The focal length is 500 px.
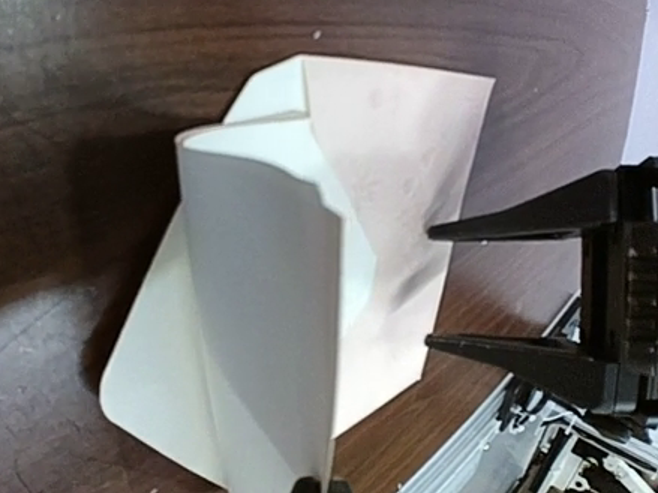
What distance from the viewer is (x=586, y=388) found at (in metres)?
0.164

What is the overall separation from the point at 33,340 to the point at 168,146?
0.182 feet

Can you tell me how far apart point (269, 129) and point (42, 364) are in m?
0.083

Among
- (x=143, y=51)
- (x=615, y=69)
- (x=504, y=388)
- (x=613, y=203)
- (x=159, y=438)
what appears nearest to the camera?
(x=143, y=51)

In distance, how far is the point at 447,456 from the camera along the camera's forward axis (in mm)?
383

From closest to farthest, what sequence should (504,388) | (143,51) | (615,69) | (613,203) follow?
(143,51)
(613,203)
(615,69)
(504,388)

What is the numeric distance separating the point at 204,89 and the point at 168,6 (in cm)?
2.2

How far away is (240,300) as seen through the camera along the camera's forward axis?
0.108 m

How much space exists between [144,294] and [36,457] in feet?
0.180

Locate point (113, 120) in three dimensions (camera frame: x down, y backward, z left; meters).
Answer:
(-0.027, -0.098, 0.046)

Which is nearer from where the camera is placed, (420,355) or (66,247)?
(66,247)

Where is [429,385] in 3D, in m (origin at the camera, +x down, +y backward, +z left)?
(0.083, -0.288, -0.060)

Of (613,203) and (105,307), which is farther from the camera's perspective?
(613,203)

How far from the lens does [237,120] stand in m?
0.123

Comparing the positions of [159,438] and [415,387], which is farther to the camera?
[415,387]

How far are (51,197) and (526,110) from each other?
9.37 inches

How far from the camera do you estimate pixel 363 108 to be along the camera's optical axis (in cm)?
15.5

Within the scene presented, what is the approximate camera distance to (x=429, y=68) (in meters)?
0.174

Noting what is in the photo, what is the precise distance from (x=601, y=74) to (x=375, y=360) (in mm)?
301

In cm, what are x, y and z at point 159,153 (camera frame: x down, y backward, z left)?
(-2.1, -11.0, 3.9)

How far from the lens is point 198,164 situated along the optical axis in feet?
0.347

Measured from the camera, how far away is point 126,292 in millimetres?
116

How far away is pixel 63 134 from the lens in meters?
0.091
